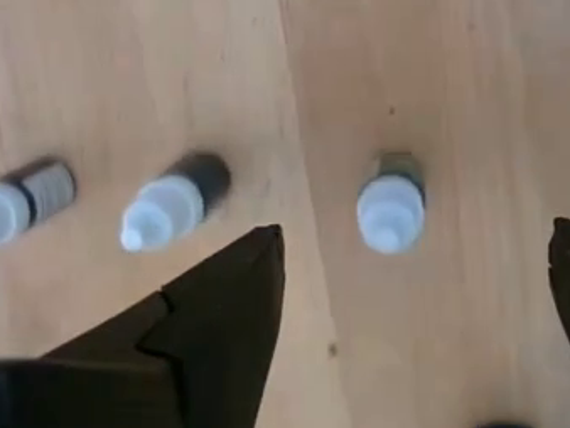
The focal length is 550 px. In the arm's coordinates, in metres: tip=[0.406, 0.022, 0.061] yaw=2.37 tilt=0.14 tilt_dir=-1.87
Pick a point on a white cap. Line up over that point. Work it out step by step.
White cap: at (388, 203)
Going straight down, the gripper lands at: (410, 192)
Offset right in the picture: about -0.006 m
Offset up in the picture: about -0.003 m
Picture right, in the arm's axes = (cos(yaw), sin(yaw)) = (cos(2.37), sin(2.37)) = (-0.717, 0.697)
Picture up, in the arm's axes = (-sin(yaw), cos(yaw)) = (-0.697, -0.717)
Move = offset right * picture right + offset up * picture up = -0.006 * (-0.717, 0.697) + (-0.003) * (-0.697, -0.717) = (0.006, -0.002) m
Goal = tip + move = (0.406, 0.022) + (0.006, -0.002) = (0.412, 0.020) m
Length of the move = sqrt(0.006^2 + (-0.002)^2) = 0.006 m
Lined up before the move (within 0.02 m)? 0.006 < 0.02, so yes
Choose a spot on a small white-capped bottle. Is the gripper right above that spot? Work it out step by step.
Small white-capped bottle: at (14, 203)
Going straight down, the gripper lands at: (410, 192)
Offset right in the picture: about -0.114 m
Offset up in the picture: about -0.009 m
Picture right, in the arm's axes = (cos(yaw), sin(yaw)) = (cos(2.37), sin(2.37)) = (-0.717, 0.697)
Picture up, in the arm's axes = (-sin(yaw), cos(yaw)) = (-0.697, -0.717)
Move = offset right * picture right + offset up * picture up = -0.114 * (-0.717, 0.697) + (-0.009) * (-0.697, -0.717) = (0.088, -0.073) m
Goal = tip + move = (0.406, 0.022) + (0.088, -0.073) = (0.494, -0.051) m
Length of the move = sqrt(0.088^2 + (-0.073)^2) = 0.114 m
Lined up (within 0.02 m)? 0.114 >= 0.02, so no
